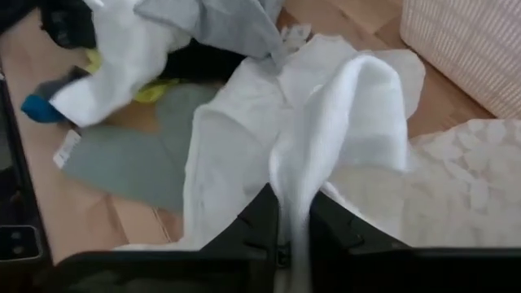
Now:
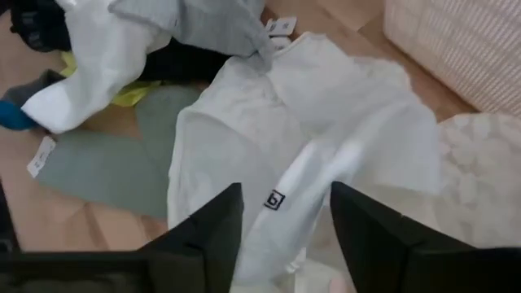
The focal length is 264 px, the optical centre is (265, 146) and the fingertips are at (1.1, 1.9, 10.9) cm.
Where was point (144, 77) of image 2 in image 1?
[164, 76]
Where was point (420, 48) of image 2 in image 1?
[436, 51]
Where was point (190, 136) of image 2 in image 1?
[205, 133]
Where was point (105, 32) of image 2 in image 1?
[129, 32]
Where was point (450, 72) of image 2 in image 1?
[467, 76]
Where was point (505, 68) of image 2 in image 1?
out of view
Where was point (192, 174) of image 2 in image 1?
[207, 170]
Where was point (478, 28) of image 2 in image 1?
[496, 34]
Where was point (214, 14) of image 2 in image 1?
[232, 16]
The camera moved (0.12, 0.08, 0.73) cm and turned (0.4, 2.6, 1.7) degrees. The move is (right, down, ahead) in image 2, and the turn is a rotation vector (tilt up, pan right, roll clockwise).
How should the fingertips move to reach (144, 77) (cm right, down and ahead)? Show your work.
Match in image 1: (164, 76)
Lens distortion: small
With the camera's turn undone = (164, 76) rotated by (-0.4, -2.6, -1.7) degrees = (148, 80)
Disparity in x = 148 - 144 = 4 px, too small to triangulate
Estimated depth ~ 29.8 cm
Right of the camera = (x - centre x) * depth / focal length = (144 - 265) * 29.8 / 264 = -13.7 cm
Down from the camera = (y - centre y) * depth / focal length = (77 - 146) * 29.8 / 264 = -7.8 cm
From the fingertips = (right, down, depth) - fingertips = (-13.7, -7.8, 29.8) - (1.1, 1.9, 10.9) = (-14.8, -9.7, 18.9) cm
If I closed now, would that point be between the fingertips? no
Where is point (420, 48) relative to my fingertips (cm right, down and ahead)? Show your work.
Match in image 1: (436, 51)
Lens distortion: small
With the camera's turn undone = (436, 51) rotated by (-0.4, -2.6, -1.7) degrees = (416, 51)
Disparity in x = 416 - 420 = -4 px, too small to triangulate
Estimated depth ~ 23.9 cm
Right of the camera ~ 14.2 cm
Down from the camera ~ -9.0 cm
From the fingertips = (right, down, depth) - fingertips = (14.2, -9.0, 23.9) - (1.1, 1.9, 10.9) = (13.1, -10.9, 13.0) cm
If I closed now, would that point be between the fingertips? no
